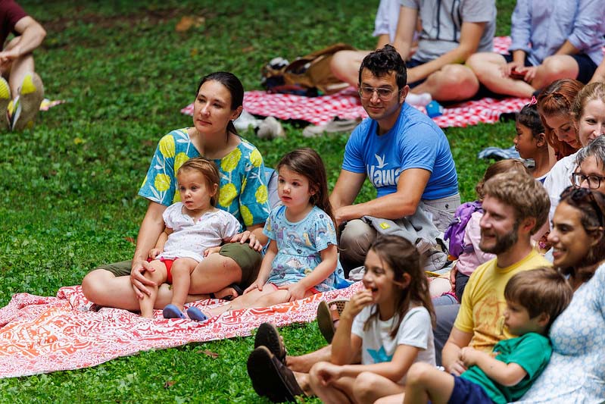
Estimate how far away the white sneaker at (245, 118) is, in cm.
1779.3
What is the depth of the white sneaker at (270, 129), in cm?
1725.1
